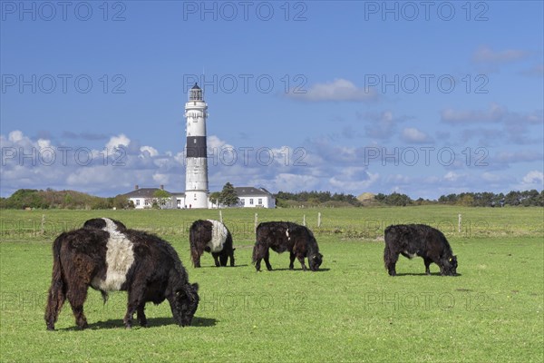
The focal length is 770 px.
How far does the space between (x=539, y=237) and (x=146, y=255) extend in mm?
42318

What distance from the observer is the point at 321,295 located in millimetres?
19750

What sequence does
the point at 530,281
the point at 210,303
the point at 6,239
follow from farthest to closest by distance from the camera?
the point at 6,239 > the point at 530,281 > the point at 210,303

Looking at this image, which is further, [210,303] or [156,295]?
[210,303]

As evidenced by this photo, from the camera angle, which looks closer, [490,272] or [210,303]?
[210,303]

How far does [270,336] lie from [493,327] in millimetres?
4590

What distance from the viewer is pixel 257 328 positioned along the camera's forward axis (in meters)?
14.5

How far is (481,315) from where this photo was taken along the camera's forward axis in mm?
16531

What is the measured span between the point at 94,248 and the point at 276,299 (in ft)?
19.7

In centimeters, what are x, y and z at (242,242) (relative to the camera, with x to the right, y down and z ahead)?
(-173, 359, 4500)

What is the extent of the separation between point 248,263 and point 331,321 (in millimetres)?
15521

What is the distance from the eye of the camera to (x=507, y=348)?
43.2 feet

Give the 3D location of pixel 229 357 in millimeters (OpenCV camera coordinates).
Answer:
(-662, 2754, 12031)

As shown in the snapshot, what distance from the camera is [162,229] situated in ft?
173

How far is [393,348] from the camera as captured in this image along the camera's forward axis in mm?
12859

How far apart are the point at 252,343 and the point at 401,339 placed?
2.70m

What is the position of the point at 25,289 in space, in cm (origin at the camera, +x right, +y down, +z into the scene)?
(-681, 300, 2120)

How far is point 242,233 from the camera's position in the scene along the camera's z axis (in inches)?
2051

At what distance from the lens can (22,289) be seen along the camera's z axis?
835 inches

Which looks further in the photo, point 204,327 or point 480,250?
point 480,250

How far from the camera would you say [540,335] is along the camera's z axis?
14.5 meters

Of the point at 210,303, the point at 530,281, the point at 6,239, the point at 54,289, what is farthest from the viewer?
the point at 6,239

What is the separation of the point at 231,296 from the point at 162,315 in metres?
3.27
